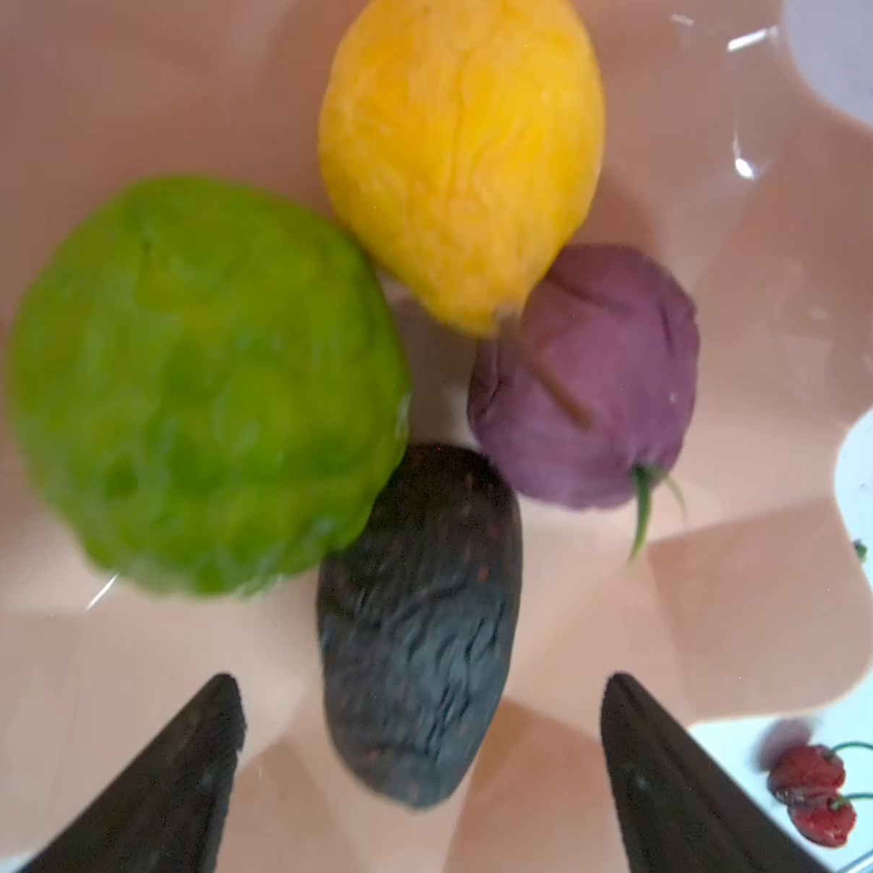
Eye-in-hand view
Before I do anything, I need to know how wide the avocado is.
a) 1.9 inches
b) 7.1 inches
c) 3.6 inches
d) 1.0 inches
a) 1.9 inches
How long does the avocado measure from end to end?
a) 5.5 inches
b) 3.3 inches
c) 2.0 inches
b) 3.3 inches
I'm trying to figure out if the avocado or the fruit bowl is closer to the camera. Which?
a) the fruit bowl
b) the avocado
b) the avocado
